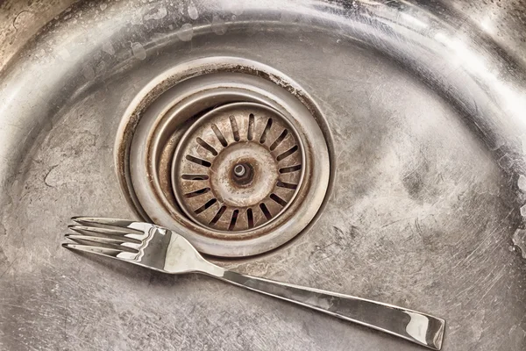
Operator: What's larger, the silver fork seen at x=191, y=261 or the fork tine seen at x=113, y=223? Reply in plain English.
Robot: The silver fork.
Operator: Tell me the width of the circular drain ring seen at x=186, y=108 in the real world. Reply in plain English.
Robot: The circular drain ring seen at x=186, y=108: about 11 centimetres.
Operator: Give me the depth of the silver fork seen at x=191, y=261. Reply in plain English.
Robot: About 44 centimetres from the camera.
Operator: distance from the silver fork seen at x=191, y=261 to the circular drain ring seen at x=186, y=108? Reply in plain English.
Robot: It's about 9 centimetres.
